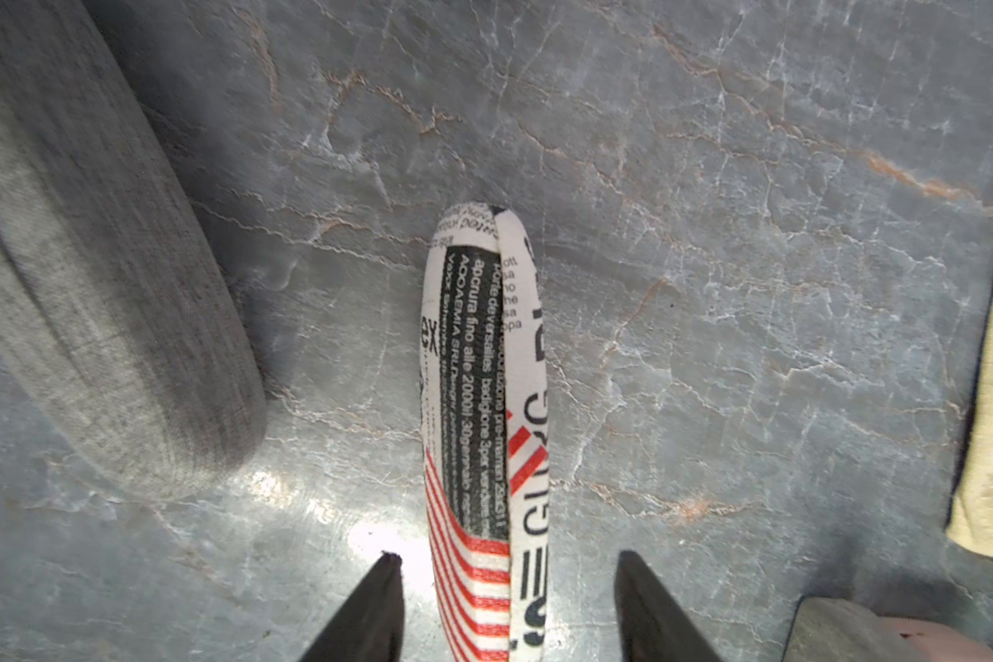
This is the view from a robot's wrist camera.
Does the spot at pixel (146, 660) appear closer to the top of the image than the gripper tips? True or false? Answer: false
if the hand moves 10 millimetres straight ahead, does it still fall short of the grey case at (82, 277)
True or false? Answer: true
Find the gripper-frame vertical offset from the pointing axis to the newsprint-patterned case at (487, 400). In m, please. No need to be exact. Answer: up 0.03 metres
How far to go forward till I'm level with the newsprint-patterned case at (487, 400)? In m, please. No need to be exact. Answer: 0.03 metres
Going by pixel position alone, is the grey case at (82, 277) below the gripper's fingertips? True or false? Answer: false
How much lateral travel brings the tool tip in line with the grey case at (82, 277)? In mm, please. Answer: left 94 millimetres
